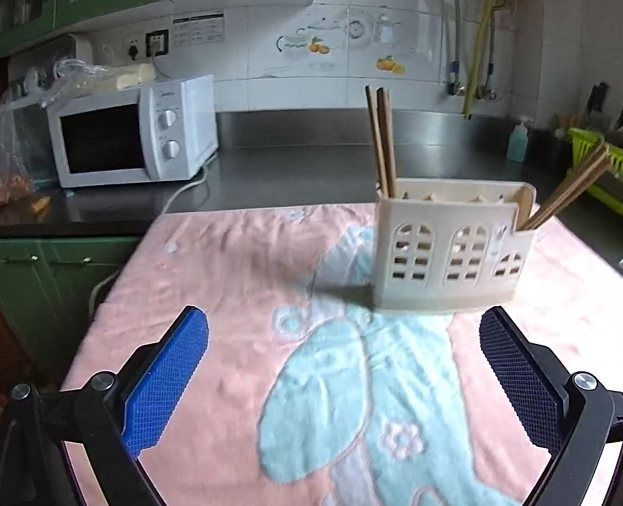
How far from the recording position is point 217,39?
0.901 m

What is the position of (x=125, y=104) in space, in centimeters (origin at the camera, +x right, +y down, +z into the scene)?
(-45.8, -33.7, 66.9)

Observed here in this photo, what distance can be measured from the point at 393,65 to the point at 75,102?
984 millimetres

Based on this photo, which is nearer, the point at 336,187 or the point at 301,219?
the point at 301,219

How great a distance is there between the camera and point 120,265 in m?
0.687

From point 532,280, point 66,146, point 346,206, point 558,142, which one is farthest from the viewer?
point 558,142

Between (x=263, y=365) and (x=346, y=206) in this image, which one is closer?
(x=263, y=365)

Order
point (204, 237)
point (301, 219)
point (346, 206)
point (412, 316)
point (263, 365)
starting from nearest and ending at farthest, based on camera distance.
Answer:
point (263, 365) < point (412, 316) < point (204, 237) < point (301, 219) < point (346, 206)

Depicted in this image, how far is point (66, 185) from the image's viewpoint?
76.9 centimetres

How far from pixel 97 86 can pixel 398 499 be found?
3.205ft

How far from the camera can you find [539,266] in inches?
17.29

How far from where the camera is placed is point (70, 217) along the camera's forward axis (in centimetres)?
66.2

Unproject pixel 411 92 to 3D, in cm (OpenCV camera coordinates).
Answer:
(34.1, -54.9, 103.5)

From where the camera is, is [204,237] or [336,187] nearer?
[204,237]

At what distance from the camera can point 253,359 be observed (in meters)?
0.333

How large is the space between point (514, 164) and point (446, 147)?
253mm

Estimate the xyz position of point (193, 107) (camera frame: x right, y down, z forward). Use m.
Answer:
(-0.301, -0.353, 0.750)

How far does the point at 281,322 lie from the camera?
38.0 cm

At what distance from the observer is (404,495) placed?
207mm

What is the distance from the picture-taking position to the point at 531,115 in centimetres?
94.9

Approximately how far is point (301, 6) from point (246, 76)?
293mm

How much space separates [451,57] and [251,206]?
88.0 centimetres

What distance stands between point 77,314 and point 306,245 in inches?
28.36
